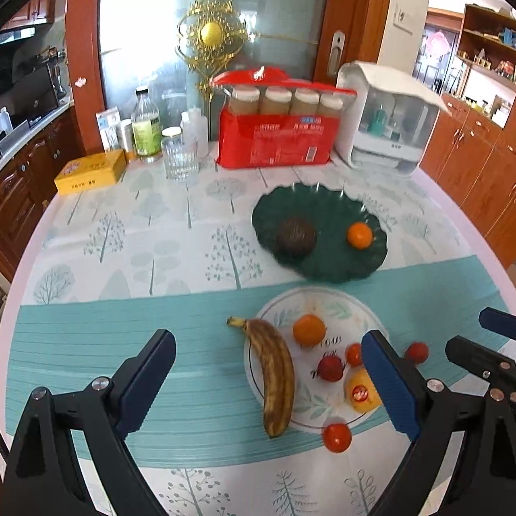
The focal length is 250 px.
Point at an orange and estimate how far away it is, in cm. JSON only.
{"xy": [360, 235], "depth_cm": 39.2}
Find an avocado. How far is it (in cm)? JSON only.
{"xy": [295, 235], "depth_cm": 35.1}
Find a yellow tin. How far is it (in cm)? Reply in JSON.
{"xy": [91, 176], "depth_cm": 45.0}
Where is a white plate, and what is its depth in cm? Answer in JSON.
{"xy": [319, 411], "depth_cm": 25.0}
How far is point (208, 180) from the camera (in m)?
0.51
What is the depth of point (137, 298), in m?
0.32
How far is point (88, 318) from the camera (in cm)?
28.7
